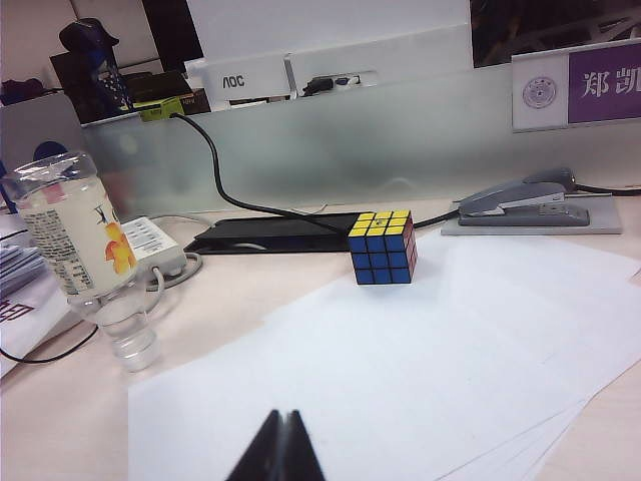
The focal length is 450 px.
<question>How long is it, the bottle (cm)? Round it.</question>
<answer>20 centimeters.</answer>
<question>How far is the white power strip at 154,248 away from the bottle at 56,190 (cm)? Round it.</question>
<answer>24 centimeters.</answer>
